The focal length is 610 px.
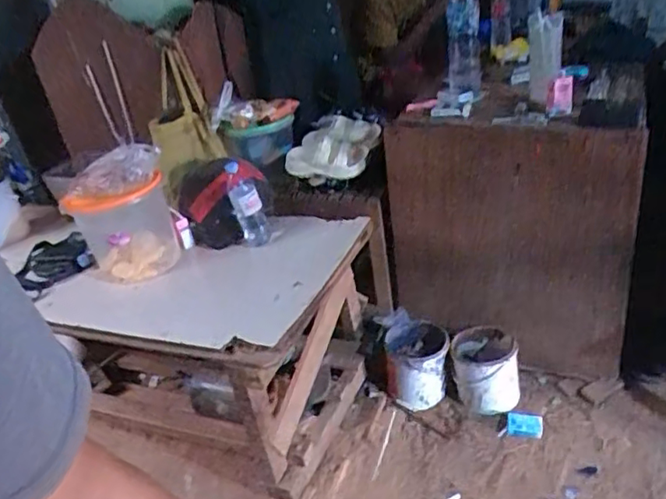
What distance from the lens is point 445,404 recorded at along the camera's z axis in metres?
1.733

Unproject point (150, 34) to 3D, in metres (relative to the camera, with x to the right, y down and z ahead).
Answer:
(-0.491, -0.579, 1.658)

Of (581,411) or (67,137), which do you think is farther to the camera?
(67,137)

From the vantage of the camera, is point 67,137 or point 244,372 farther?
point 67,137

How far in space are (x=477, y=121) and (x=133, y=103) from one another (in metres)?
0.957

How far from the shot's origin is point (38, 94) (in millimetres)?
1966

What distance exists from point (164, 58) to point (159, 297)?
63.7 centimetres

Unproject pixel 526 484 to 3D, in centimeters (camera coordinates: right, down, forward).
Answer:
(48.3, 58.9, 153.0)

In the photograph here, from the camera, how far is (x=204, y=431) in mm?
1703

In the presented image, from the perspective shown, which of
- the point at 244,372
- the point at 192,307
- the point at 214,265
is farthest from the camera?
the point at 214,265

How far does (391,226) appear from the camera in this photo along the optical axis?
1.964 m

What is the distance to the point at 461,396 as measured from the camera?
1.714m

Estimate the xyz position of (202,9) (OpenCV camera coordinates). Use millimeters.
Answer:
(-372, -683, 1750)

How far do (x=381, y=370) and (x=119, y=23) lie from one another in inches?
48.62

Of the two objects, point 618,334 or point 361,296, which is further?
point 361,296

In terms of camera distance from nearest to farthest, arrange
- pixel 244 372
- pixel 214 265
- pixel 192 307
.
1. pixel 244 372
2. pixel 192 307
3. pixel 214 265

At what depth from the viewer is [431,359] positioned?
5.601 feet

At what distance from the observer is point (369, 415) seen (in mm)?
1732

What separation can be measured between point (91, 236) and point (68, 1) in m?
0.772

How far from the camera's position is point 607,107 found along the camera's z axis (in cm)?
119.2

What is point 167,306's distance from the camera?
149.8cm

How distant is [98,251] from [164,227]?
0.187 m

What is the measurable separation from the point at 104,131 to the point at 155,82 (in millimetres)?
275
